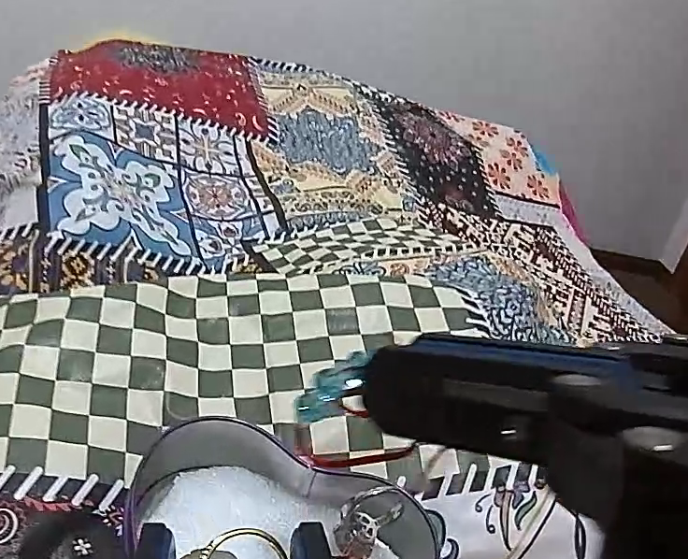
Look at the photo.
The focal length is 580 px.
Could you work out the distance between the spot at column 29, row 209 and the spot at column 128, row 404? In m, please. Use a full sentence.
The distance separating the spot at column 29, row 209 and the spot at column 128, row 404 is roughly 0.252 metres.
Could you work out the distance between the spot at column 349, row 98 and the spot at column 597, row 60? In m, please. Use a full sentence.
The distance separating the spot at column 349, row 98 and the spot at column 597, row 60 is roughly 1.304 metres.
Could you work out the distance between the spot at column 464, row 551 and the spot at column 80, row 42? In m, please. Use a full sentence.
The distance separating the spot at column 464, row 551 and the spot at column 80, row 42 is roughly 1.325 metres.
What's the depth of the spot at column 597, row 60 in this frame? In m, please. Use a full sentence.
The range from the camera to the spot at column 597, row 60 is 1.603 metres.
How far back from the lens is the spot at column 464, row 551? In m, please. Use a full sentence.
The distance between the lens and the spot at column 464, row 551 is 0.202 metres.
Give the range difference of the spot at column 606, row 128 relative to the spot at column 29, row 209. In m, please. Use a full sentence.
Taking the spot at column 29, row 209 as the reference, the spot at column 606, row 128 is farther away by 1.382 metres.
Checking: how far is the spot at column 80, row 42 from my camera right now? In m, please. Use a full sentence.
The distance between the lens and the spot at column 80, row 42 is 1.156 metres.
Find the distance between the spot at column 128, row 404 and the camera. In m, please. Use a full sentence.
The distance from the camera to the spot at column 128, row 404 is 0.209 metres.
